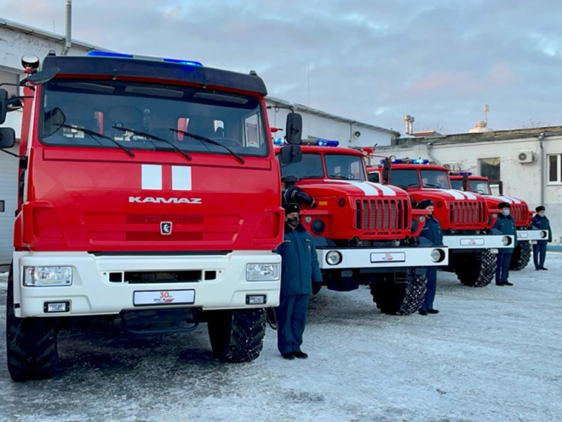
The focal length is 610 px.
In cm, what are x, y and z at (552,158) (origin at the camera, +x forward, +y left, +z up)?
(2531, -1113, 217)

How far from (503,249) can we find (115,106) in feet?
30.0

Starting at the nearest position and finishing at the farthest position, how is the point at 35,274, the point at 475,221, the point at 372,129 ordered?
the point at 35,274
the point at 475,221
the point at 372,129

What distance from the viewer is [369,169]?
11.4 metres

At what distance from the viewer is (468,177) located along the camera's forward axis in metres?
15.0

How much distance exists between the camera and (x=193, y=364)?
5.88 meters

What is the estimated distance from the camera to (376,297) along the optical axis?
29.9 feet

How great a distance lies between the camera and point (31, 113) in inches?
203

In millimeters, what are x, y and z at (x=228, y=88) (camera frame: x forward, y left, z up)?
(5458, 465, 1089)

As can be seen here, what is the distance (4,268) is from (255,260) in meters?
12.3

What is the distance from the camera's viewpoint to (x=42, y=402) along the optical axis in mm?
4659

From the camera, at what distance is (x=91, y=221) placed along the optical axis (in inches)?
186

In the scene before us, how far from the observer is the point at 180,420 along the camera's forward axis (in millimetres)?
4296

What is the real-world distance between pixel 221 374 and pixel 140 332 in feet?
3.01

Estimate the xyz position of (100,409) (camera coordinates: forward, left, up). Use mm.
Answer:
(4510, 1324, -1459)

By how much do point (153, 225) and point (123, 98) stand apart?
3.74ft

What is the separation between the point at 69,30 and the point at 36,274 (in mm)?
14044

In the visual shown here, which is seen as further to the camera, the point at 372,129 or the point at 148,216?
the point at 372,129

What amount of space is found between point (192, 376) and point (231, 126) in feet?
7.36

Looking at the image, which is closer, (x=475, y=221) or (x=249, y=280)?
(x=249, y=280)

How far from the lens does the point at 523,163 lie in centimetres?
2566

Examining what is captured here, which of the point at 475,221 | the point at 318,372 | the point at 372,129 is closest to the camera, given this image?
the point at 318,372

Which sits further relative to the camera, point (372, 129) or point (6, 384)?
point (372, 129)
